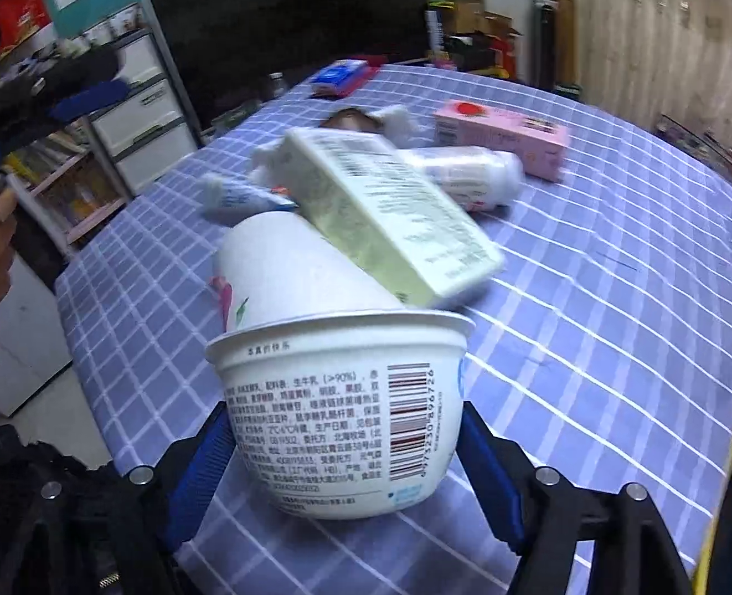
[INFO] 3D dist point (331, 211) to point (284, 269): 2.2 inches
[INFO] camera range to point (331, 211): 5.9 inches
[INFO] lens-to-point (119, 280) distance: 9.8 inches
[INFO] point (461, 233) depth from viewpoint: 6.5 inches
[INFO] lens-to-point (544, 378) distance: 6.0 inches
